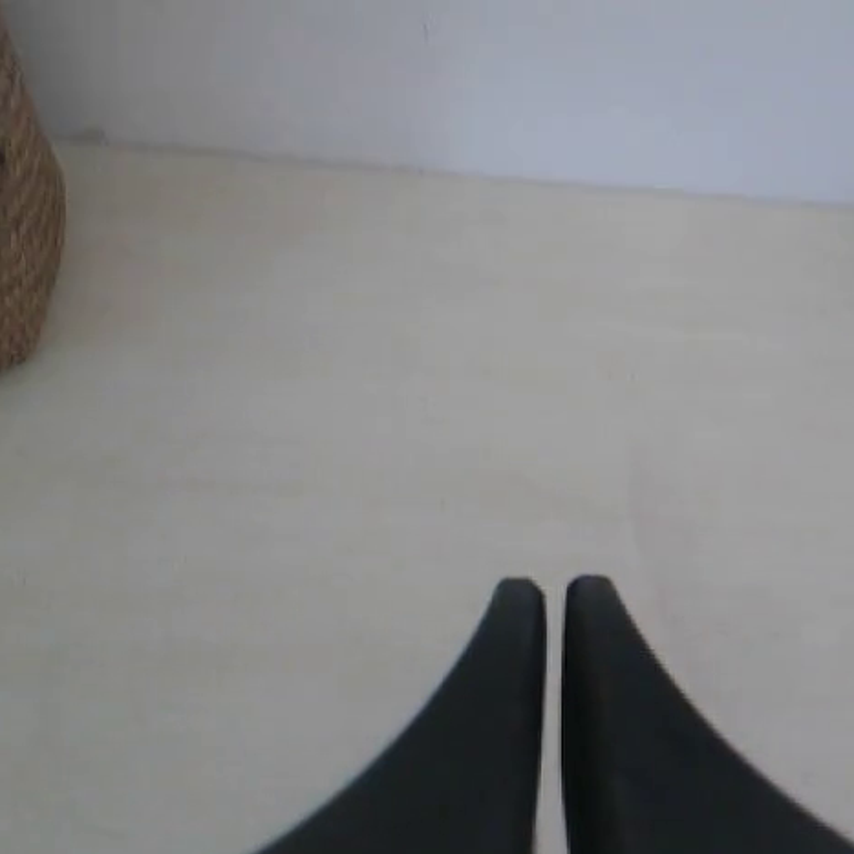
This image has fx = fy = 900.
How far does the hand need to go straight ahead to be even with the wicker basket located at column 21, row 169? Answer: 34.5 centimeters more.
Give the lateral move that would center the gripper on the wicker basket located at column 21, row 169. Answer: I'd say 25.4 centimeters left.
